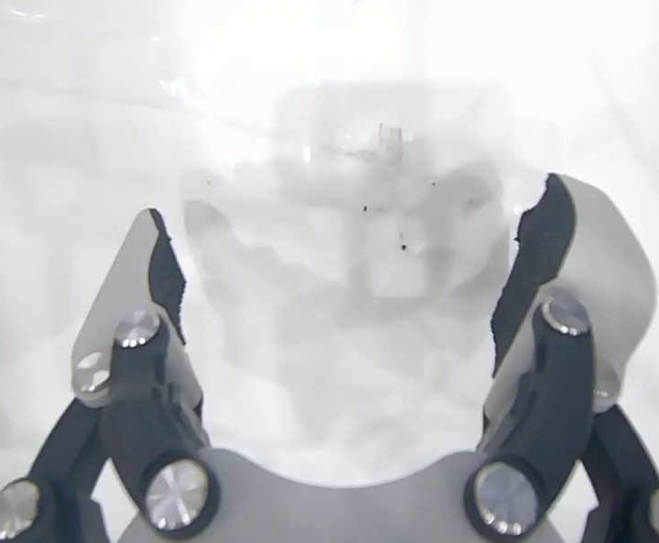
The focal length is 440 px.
Prompt: Depth-wise, which is further back, the point at (x=545, y=422) or the point at (x=242, y=213)?
Response: That would be the point at (x=242, y=213).

Prompt: Distance of the point at (x=504, y=509) from the lens? No need to be exact.
Response: The camera is 58mm from the point at (x=504, y=509).

Prompt: How far is the point at (x=140, y=10) from me, looking through this camera? No need to be exact.
Response: Estimated at 117mm.

Prompt: Is the camera more than 70mm away from the point at (x=483, y=68)? Return a boolean.
Response: true

Prompt: How far does the camera sit from the point at (x=414, y=358)? No need to be exact.
Response: Around 149mm.

Prompt: What's the distance from my viewpoint to the point at (x=127, y=291)? No need to be exact.
Response: 97mm or so.

Prompt: How distant is the point at (x=140, y=10) from the point at (x=242, y=213)? No need to be exact.
Response: 67mm

